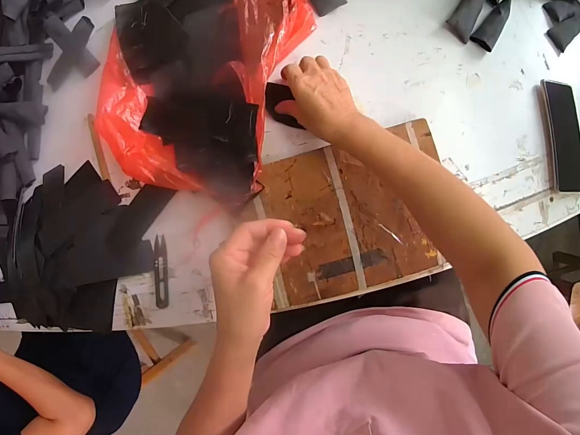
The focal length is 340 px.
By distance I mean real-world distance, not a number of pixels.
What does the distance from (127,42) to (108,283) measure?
1.235 ft

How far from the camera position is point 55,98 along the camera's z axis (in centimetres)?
46.0

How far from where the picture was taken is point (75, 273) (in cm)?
41.3

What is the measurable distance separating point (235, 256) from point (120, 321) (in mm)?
290

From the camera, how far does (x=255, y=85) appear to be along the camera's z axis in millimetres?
367

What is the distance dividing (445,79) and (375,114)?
118mm

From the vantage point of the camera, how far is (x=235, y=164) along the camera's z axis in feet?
1.288

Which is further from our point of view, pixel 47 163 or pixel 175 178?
pixel 47 163

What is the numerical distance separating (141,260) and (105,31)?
0.407 m

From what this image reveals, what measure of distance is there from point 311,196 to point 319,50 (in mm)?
196

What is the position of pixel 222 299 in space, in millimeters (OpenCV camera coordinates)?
(-55, 69, 272)

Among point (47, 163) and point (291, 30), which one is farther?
point (47, 163)

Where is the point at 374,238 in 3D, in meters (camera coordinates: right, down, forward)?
(0.102, 0.026, 0.398)

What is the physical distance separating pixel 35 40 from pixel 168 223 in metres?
0.488

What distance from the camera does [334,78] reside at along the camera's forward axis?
1.190ft

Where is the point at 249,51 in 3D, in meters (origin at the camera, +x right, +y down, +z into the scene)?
(-0.042, -0.199, 0.370)

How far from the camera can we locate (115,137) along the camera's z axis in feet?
1.244

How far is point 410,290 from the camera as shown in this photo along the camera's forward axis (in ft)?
1.473

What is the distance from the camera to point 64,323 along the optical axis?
1.396ft

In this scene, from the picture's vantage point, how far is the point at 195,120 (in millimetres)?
404
